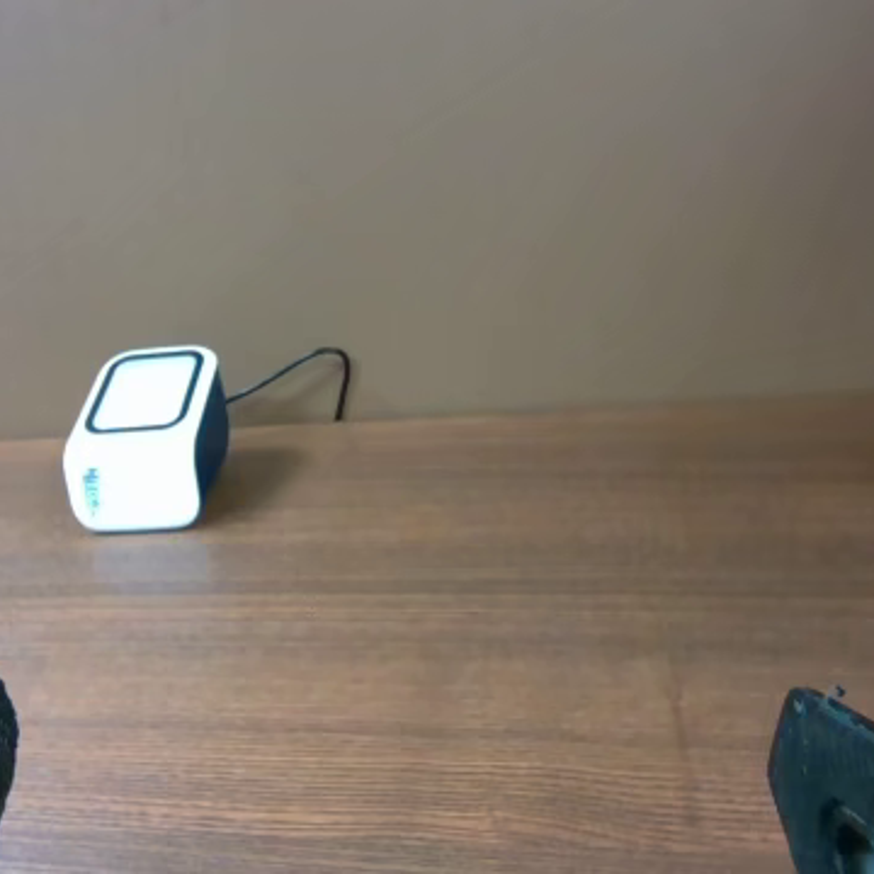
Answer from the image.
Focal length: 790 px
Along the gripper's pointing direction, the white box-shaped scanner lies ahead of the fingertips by 386 mm.
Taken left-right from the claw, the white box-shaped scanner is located 159 mm to the left.
